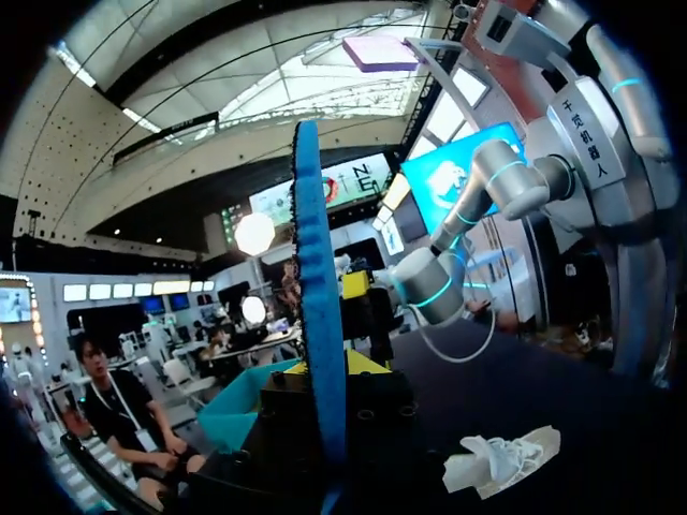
<question>Checking: how far is the spot at pixel [213, 344] from my camera right now?</question>
<answer>7.2 feet</answer>
<question>Seen from the camera, which is farther off, the spot at pixel [421, 156] or the spot at pixel [479, 235]?</question>
<answer>the spot at pixel [479, 235]</answer>
<question>For this image, determine the depth of the spot at pixel [340, 206].</question>
<answer>21.6 feet</answer>
